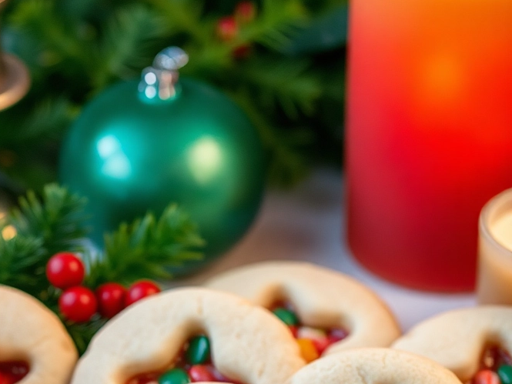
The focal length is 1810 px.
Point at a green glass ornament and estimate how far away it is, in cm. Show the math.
Location: (167, 154)
Edge pixels: (70, 127), (265, 181)
Span in the image = sqrt((265 - 70)^2 + (181 - 127)^2) = 202 px
Real span: about 6.4 cm
Depth = focal length * real span / span in the image = 1810 * 6.4 / 202 = 57.3 cm
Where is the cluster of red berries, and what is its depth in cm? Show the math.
Location: (85, 297)
Edge pixels: (47, 278), (159, 292)
Span in the image = sqrt((159 - 47)^2 + (292 - 278)^2) = 113 px
Real span: about 3.3 cm
Depth = focal length * real span / span in the image = 1810 * 3.3 / 113 = 52.9 cm
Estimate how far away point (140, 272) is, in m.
0.546
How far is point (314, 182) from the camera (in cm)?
65.5
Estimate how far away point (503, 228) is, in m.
0.539
